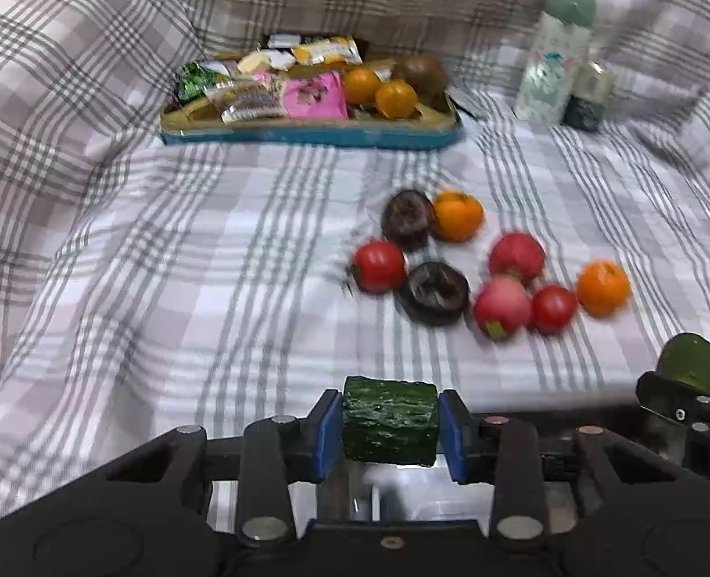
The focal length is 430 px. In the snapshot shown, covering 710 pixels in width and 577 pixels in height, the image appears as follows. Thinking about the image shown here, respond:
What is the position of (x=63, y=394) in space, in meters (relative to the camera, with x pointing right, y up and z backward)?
(-0.153, -0.053, -0.184)

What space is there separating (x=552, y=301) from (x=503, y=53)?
1.309 feet

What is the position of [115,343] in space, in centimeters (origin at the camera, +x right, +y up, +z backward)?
(-13.2, -2.9, -21.2)

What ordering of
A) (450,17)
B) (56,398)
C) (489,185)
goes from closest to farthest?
(56,398), (489,185), (450,17)

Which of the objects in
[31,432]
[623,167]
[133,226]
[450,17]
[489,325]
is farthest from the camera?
[450,17]

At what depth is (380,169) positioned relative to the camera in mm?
370

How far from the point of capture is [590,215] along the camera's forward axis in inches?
13.84

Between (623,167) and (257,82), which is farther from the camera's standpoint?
(623,167)

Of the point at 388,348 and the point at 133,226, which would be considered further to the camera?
the point at 133,226

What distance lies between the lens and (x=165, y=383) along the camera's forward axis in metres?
0.223

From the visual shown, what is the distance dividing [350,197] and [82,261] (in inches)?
8.62

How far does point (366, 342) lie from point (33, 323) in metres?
0.233

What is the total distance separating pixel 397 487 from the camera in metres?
0.213

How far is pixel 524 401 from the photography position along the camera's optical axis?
213mm

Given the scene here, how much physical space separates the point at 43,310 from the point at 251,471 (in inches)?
10.52

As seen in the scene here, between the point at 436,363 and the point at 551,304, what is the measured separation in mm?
83

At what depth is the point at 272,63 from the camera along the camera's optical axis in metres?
0.430

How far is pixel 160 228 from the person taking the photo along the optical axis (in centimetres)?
30.0

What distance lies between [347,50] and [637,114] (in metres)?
0.404

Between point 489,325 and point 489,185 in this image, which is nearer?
point 489,325

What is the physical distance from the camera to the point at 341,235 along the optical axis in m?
0.302

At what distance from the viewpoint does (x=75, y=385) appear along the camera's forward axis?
0.184 meters

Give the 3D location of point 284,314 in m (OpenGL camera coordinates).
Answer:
(-0.042, -0.015, -0.257)
